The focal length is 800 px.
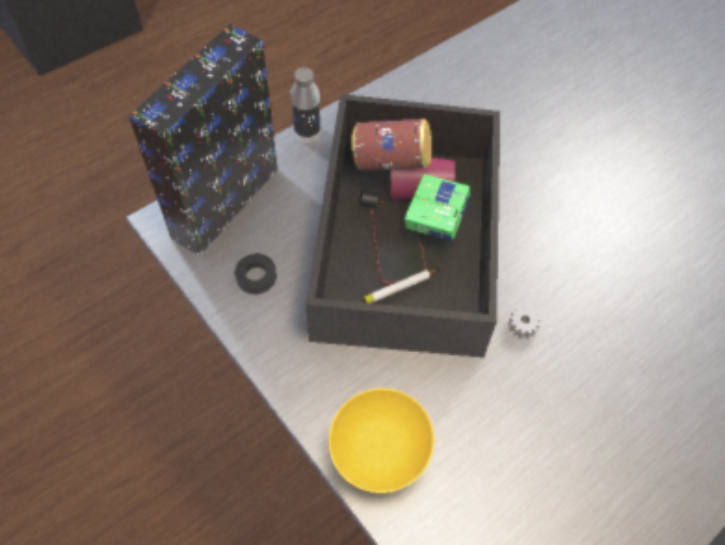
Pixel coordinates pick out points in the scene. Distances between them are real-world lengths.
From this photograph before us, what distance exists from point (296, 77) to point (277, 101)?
1429mm

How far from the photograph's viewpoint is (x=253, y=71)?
3.654 ft

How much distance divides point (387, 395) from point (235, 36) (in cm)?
53.4

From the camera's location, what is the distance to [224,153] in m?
1.162

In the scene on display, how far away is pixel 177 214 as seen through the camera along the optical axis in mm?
1184

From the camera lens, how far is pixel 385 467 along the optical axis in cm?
110.4

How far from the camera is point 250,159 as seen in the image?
124.1 cm

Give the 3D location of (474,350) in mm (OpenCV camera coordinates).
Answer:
(165, 114, 1168)

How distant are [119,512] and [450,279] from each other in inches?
46.61

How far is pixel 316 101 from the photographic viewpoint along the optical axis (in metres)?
1.300

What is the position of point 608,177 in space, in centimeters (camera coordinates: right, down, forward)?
(42.9, -16.5, 135.5)

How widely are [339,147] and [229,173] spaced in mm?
169

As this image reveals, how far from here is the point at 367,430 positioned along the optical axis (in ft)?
3.701

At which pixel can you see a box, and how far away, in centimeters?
(437, 207), 119.7 centimeters

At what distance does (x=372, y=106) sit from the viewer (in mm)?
1279

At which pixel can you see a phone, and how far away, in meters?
(396,242), 1.270 meters
